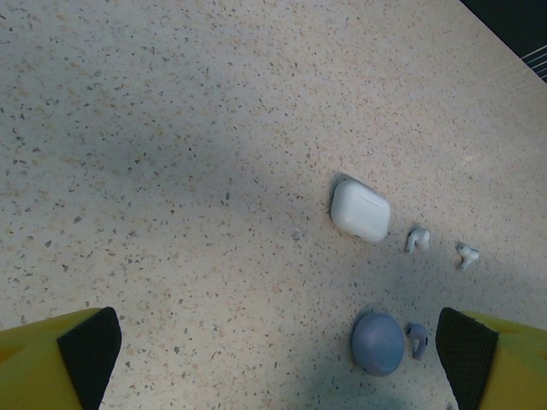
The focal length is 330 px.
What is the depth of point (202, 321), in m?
0.214
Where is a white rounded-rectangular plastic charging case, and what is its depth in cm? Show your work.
Location: (360, 213)
Edge pixels: (351, 233), (370, 189)
Size in the image = sqrt((370 - 351)**2 + (233 - 189)**2) = 48 px
Physical size ~ 4.2 cm
Depth = focal length * physical size / size in the image = 330 * 4.2 / 48 = 28.9 cm
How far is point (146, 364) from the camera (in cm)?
19.3
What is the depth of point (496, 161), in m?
0.462
